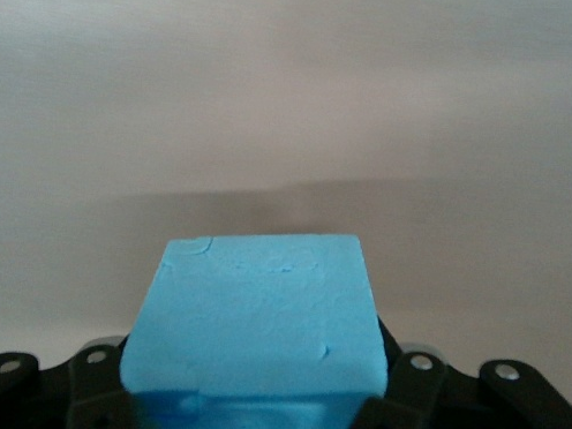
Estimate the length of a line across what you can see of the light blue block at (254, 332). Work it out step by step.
Actual span ≈ 6.4 cm
Edges: (132, 332), (379, 332)
Apparent span = 379 - 132 = 247 px
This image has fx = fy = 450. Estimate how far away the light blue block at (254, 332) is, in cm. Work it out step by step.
Distance from the camera = focal length × actual span / apparent span = 450 × 6.4 / 247 = 11.7 cm
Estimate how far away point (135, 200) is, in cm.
20.9
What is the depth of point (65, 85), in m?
0.19
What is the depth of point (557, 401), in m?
0.10
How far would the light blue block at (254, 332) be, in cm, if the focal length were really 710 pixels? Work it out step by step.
Distance from the camera = focal length × actual span / apparent span = 710 × 6.4 / 247 = 18.4 cm
